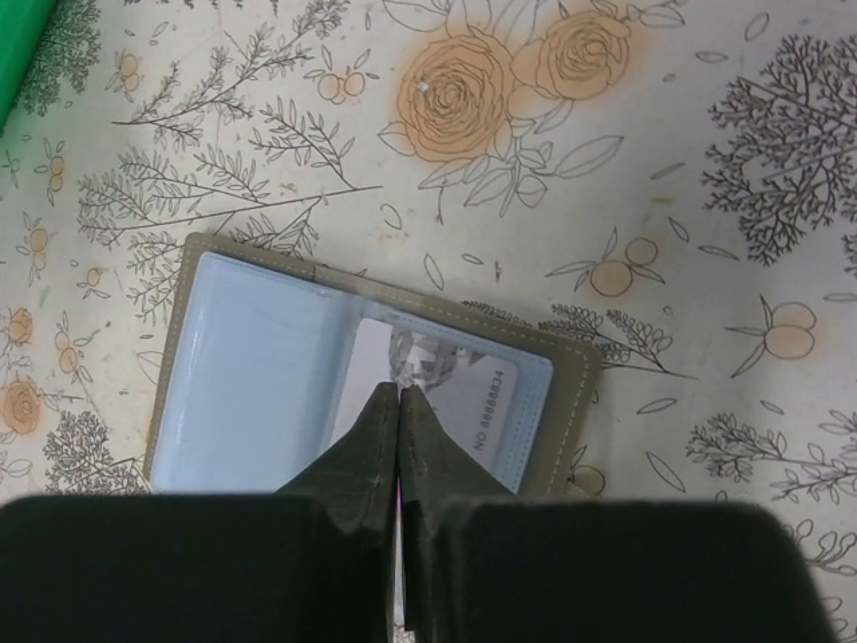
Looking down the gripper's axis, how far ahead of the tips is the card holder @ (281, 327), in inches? 1.8 in.
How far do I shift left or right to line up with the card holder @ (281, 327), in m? 0.041 m left.
